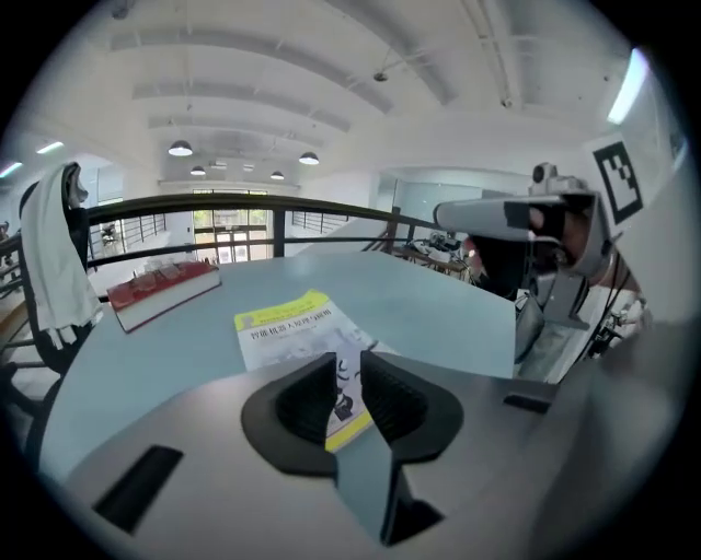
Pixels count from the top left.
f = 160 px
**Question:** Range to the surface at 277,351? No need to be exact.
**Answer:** It's about 22 cm away.

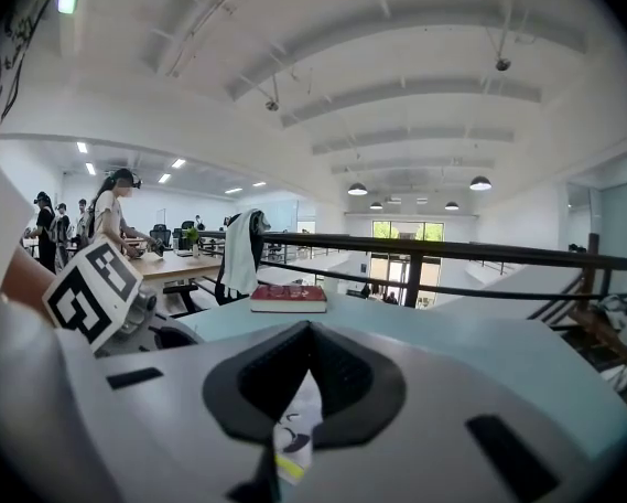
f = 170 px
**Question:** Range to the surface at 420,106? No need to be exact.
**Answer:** It's about 241 cm away.

